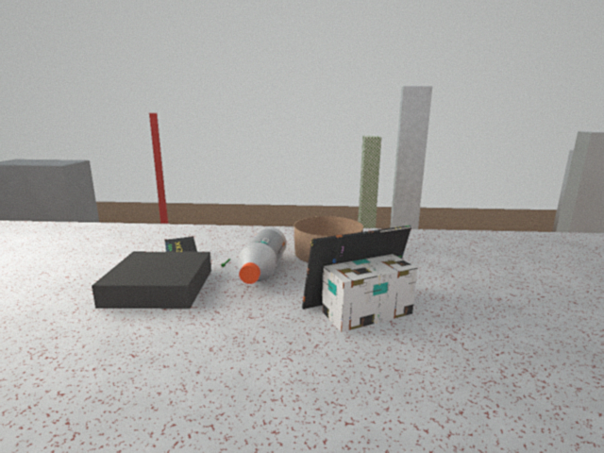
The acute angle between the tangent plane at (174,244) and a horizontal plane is 27 deg.
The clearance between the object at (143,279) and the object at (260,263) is 5 centimeters.
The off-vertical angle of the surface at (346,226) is 2 deg.
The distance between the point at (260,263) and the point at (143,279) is 17 centimeters.
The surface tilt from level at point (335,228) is 88 deg.
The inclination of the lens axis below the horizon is 17 deg.
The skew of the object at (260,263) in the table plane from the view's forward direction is 8 deg.
